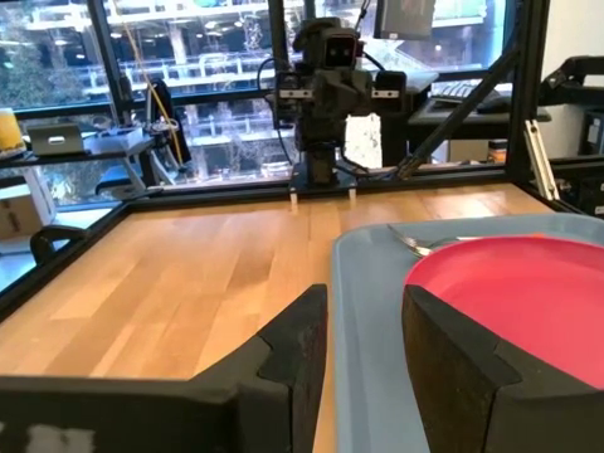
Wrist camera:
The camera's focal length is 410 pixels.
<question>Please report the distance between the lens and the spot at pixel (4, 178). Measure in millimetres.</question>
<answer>3136</answer>
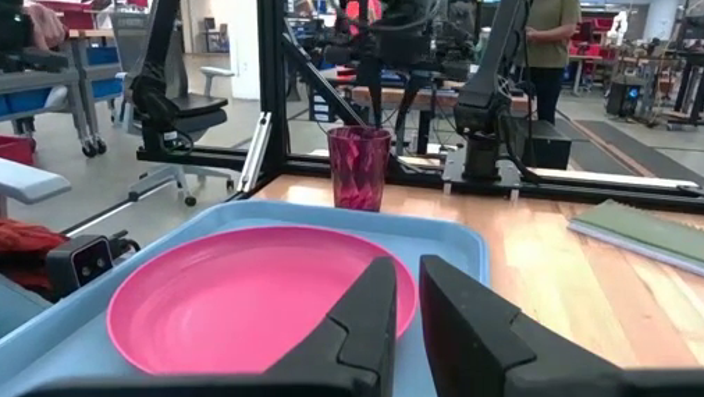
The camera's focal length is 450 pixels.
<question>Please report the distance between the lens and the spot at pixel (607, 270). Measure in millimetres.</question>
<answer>504</answer>
